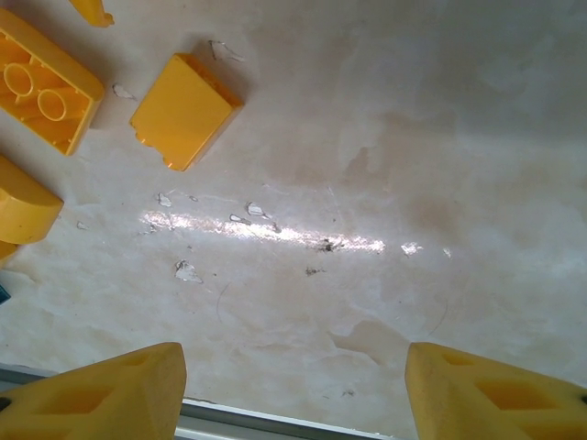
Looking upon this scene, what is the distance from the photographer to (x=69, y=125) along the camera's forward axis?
155 millimetres

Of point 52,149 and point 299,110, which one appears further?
point 52,149

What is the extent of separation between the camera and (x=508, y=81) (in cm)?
14.0

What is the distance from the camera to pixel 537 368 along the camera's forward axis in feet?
0.626

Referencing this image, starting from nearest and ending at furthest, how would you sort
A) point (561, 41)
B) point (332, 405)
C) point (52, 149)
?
point (561, 41) < point (52, 149) < point (332, 405)

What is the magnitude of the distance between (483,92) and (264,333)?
164 mm

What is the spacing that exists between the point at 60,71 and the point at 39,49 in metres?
0.014

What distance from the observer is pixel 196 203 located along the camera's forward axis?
183 millimetres

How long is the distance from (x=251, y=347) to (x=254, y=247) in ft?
0.226

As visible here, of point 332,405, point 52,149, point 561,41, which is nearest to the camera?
point 561,41

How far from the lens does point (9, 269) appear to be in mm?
222

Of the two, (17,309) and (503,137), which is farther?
(17,309)

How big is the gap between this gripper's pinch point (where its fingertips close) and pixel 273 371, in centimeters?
14.1

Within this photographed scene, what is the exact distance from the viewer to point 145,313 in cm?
21.9

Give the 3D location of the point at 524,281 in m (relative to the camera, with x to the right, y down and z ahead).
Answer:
(0.111, 0.028, 0.173)

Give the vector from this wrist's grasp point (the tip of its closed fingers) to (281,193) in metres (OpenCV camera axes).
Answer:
(-0.007, -0.050, 0.081)

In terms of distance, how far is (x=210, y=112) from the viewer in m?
0.148

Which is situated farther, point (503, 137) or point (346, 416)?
point (346, 416)

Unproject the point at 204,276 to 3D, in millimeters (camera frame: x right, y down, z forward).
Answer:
(-49, 29, 201)

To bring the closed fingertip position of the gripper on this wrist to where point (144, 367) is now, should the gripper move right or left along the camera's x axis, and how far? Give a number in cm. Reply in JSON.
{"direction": "left", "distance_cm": 3.2}

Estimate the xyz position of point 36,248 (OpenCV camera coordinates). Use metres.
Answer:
(-0.153, 0.015, 0.212)

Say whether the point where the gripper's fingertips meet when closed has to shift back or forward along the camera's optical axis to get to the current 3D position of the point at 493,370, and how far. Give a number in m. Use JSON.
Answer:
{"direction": "back", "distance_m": 0.020}

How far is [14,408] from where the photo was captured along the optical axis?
0.061 meters

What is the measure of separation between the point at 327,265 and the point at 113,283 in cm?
12.9

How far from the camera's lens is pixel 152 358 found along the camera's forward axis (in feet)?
0.259

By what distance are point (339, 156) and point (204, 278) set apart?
0.101 m

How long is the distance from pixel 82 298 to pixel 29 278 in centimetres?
3.5
